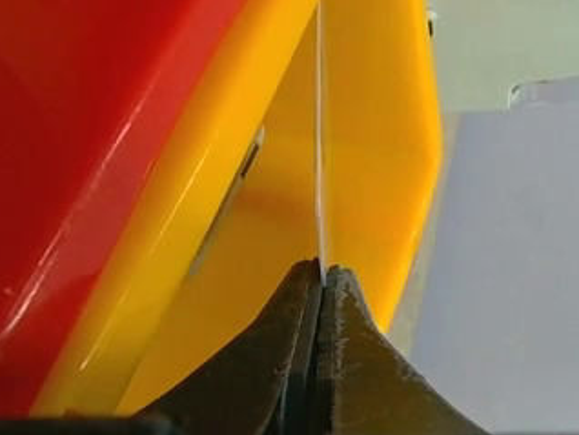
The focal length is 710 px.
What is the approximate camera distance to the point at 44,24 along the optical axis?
8.7 centimetres

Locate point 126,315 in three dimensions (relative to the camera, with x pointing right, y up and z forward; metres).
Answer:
(-0.017, -0.010, 0.079)

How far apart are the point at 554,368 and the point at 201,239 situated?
54.9 centimetres

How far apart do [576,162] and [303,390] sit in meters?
0.577

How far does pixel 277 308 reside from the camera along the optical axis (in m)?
0.117

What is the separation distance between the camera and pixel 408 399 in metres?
0.081

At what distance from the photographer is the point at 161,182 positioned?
0.267 feet

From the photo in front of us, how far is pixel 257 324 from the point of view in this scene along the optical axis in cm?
11.0

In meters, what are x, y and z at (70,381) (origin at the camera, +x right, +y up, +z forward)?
(-0.021, -0.016, 0.073)

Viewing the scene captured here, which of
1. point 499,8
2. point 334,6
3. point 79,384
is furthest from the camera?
point 499,8

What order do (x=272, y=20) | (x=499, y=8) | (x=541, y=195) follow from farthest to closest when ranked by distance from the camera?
(x=541, y=195) → (x=499, y=8) → (x=272, y=20)

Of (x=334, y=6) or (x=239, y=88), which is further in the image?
(x=334, y=6)

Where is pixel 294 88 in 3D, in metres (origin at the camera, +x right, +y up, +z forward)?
(0.001, 0.037, 0.200)

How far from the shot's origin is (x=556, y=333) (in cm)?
57.8

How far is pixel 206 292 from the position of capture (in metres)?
0.201

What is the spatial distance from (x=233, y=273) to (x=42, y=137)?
0.422 feet

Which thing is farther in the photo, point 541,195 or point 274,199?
point 541,195

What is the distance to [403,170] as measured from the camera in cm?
20.5

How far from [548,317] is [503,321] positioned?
3.8 centimetres

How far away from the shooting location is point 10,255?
69 mm

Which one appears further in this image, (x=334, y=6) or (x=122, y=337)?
(x=334, y=6)

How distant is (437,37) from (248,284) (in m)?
0.249

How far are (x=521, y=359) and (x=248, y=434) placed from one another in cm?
55.9
